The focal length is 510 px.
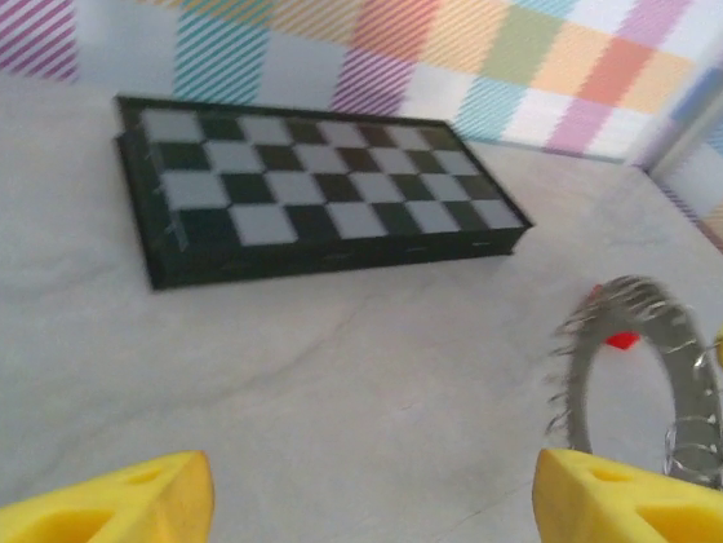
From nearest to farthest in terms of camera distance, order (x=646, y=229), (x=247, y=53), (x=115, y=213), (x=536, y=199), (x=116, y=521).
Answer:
1. (x=116, y=521)
2. (x=115, y=213)
3. (x=247, y=53)
4. (x=536, y=199)
5. (x=646, y=229)

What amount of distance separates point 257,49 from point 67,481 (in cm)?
43.7

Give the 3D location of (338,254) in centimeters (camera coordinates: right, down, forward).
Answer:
(-1.8, -1.4, 40.3)

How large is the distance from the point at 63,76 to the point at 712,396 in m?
0.57

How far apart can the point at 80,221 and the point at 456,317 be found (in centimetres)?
30.3

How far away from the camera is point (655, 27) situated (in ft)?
2.20

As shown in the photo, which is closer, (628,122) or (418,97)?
(418,97)

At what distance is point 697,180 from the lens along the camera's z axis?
2.702 ft

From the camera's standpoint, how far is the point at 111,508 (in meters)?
0.07

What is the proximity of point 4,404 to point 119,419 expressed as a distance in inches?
2.28

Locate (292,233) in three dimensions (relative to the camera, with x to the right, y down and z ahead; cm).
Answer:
(-5.1, -2.8, 37.8)

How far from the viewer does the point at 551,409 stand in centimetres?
39.8

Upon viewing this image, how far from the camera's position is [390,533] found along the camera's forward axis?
0.29 metres

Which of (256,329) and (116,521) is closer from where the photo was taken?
(116,521)

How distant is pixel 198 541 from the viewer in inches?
3.38

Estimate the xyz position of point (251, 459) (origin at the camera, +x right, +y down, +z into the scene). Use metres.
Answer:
(-0.064, 0.110, 0.292)

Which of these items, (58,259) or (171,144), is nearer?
(58,259)

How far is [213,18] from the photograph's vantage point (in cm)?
49.6

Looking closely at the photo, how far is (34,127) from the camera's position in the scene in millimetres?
425

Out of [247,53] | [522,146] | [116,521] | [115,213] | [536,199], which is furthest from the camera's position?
[522,146]

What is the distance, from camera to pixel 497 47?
2.023 ft

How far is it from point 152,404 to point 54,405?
50mm

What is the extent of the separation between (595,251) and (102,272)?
51.8 centimetres
